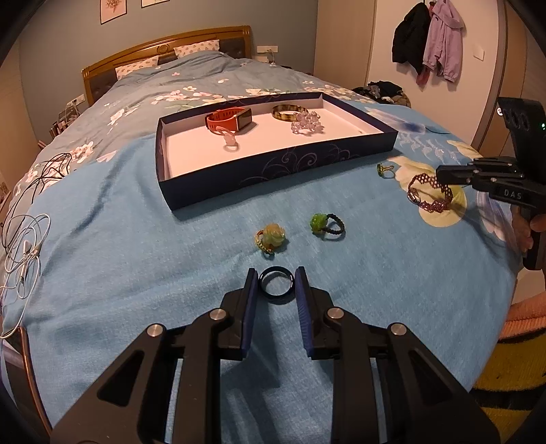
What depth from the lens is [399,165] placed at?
232 mm

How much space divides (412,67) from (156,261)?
1.988m

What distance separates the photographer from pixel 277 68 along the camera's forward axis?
116.8cm

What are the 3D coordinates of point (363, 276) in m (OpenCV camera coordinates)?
(0.061, 0.039, 0.134)

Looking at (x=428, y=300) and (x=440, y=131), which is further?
(x=440, y=131)

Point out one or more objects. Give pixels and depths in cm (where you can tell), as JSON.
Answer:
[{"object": "small green-and-gold ring", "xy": [383, 168]}, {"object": "clear bead bracelet", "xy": [307, 124]}, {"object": "pale flower ring", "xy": [271, 235]}, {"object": "clear ring", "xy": [230, 140]}, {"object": "orange watch", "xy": [226, 119]}, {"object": "dark blue tray", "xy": [273, 167], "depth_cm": 19.1}]

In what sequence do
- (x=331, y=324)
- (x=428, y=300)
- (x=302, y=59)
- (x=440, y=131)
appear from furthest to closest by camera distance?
(x=302, y=59)
(x=440, y=131)
(x=428, y=300)
(x=331, y=324)

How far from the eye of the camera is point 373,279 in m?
0.132

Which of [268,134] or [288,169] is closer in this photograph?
[288,169]

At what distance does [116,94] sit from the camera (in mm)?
978

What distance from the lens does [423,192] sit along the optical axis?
20.0cm

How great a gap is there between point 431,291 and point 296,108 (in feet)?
1.114

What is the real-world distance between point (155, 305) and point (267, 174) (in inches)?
5.72

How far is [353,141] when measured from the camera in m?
0.213

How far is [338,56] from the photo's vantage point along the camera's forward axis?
1717 millimetres

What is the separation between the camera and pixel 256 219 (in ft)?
0.544

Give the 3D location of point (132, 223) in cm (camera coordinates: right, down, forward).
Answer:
(-12.9, 0.3, 15.8)

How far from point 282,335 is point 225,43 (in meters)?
2.326
